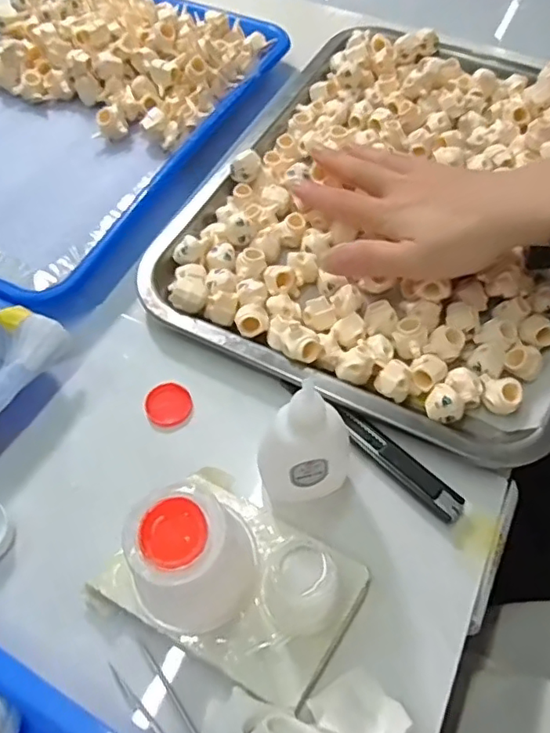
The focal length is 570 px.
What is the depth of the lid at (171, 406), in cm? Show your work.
Edges: (143, 405), (193, 405)
Actual size ≈ 2.8 cm
Size in the image = 193 - 143 = 50 px
Depth = focal length × actual size / size in the image = 570 × 2.8 / 50 = 31.9 cm
